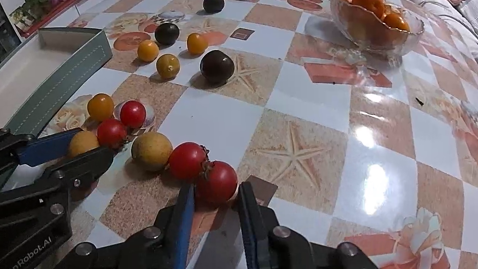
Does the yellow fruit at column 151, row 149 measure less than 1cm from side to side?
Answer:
no
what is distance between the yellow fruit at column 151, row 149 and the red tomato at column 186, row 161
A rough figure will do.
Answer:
2cm
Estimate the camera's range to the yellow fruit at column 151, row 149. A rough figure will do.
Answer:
13cm
